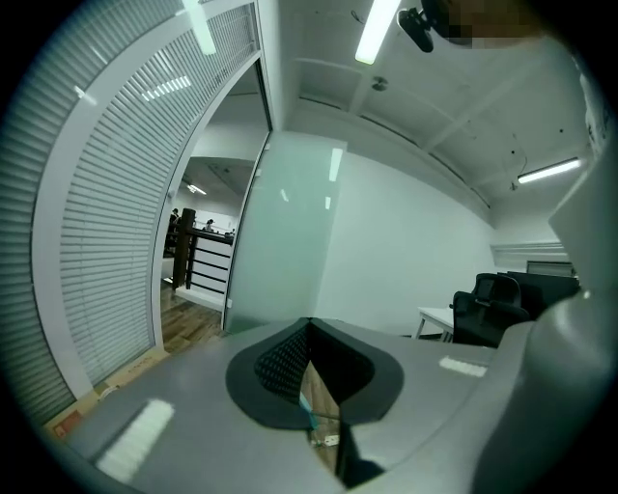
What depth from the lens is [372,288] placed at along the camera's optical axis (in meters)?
1.73

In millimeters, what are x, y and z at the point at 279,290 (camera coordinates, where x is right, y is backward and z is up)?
(-280, -1378, -432)

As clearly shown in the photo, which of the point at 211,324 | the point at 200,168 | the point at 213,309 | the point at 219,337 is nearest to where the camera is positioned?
the point at 219,337

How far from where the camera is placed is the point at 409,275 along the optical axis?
1.76 meters

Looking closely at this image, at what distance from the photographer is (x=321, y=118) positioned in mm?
1904

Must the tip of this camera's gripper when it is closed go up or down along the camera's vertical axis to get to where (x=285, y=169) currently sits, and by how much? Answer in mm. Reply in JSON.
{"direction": "up", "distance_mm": 884}

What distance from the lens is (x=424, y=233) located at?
1.81 meters

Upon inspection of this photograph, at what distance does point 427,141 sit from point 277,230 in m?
3.08

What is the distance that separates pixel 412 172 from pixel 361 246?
1.67 meters

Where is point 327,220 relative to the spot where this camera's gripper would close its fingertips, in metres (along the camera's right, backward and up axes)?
(0.191, -1.321, 0.321)

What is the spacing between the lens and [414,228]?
5.890 ft

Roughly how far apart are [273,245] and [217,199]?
6.770 ft

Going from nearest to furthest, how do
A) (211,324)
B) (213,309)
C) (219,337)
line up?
(219,337)
(211,324)
(213,309)

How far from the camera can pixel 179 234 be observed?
5.824 ft

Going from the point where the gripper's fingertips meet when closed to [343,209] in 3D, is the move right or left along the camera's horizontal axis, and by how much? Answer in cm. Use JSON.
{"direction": "right", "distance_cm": 42.8}

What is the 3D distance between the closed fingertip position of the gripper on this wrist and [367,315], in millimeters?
1970

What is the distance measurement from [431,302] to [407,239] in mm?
1092

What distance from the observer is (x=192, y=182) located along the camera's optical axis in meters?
2.55

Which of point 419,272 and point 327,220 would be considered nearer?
point 327,220

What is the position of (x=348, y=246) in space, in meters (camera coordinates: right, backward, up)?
(0.486, -1.721, 0.007)

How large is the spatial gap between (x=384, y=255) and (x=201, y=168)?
12.710 feet

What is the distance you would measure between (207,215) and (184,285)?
50.76 inches

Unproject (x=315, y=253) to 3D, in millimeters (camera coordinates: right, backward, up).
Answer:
(71, -1414, -61)

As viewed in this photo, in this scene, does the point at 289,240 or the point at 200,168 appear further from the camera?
the point at 200,168

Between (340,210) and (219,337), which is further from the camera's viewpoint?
(340,210)

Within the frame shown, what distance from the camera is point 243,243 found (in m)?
1.39

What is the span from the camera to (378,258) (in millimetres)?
1739
